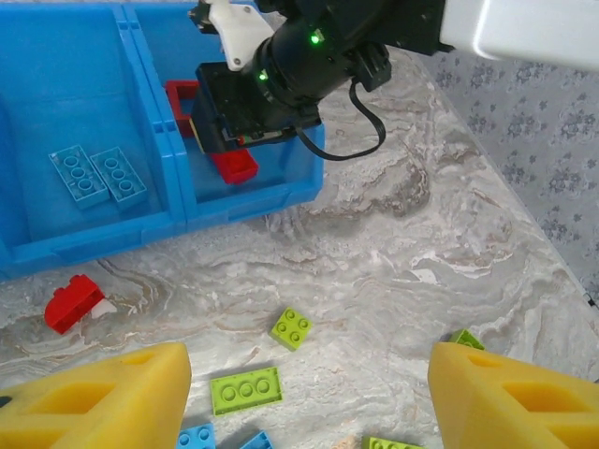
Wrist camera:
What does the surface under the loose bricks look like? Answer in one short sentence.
It has a swirly, marble-like pattern in white, grey and brown.

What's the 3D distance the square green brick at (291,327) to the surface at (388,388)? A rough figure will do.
5 in

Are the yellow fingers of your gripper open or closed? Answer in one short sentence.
Your gripper is open, with its fingers wide apart.

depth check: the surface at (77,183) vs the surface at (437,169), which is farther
the surface at (437,169)

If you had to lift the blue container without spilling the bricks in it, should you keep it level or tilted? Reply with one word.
Level

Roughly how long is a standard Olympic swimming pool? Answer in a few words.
About 50 metres

